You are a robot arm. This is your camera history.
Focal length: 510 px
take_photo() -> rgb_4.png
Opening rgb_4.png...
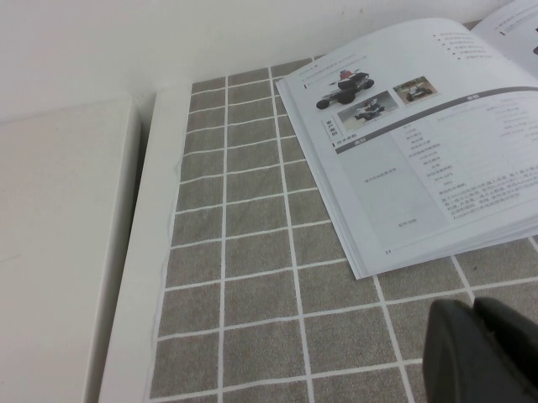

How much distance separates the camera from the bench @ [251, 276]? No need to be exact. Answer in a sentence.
In camera coordinates, the bench @ [251, 276] has a depth of 0.34 metres.
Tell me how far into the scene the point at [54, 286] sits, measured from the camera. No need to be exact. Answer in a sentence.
The distance between the lens and the point at [54, 286] is 0.37 metres.
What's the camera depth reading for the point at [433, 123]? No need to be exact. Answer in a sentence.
From where the picture was taken, the point at [433, 123] is about 0.40 metres away.
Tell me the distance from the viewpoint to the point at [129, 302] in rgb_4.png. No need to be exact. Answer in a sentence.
The distance from the camera to the point at [129, 302] in rgb_4.png is 0.35 metres.
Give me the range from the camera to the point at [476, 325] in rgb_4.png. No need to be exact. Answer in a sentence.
The depth of the point at [476, 325] in rgb_4.png is 0.10 metres.
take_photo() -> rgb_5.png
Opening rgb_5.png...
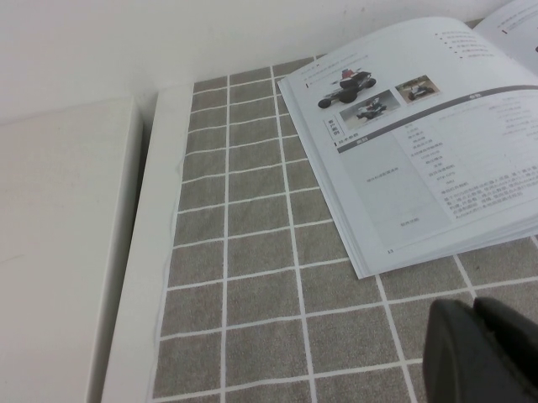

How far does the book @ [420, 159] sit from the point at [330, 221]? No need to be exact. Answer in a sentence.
The Euclidean distance from the point at [330, 221] to the book @ [420, 159] measures 0.08 metres.
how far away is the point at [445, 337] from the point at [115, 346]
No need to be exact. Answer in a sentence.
The 3D distance between the point at [115, 346] and the point at [445, 337] comes to 0.27 metres.
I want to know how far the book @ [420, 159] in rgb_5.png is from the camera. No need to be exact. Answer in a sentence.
Relative to the camera, the book @ [420, 159] in rgb_5.png sits at a depth of 0.38 metres.
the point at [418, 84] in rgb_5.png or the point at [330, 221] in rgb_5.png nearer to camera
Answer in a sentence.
Comparing the point at [418, 84] in rgb_5.png and the point at [330, 221] in rgb_5.png, the smaller distance from the camera belongs to the point at [330, 221] in rgb_5.png.
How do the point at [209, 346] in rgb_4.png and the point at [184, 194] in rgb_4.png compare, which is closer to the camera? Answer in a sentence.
From the camera's viewpoint, the closer of the point at [209, 346] in rgb_4.png and the point at [184, 194] in rgb_4.png is the point at [209, 346] in rgb_4.png.
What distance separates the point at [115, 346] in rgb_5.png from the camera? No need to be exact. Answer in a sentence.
Relative to the camera, the point at [115, 346] in rgb_5.png sits at a depth of 0.32 metres.
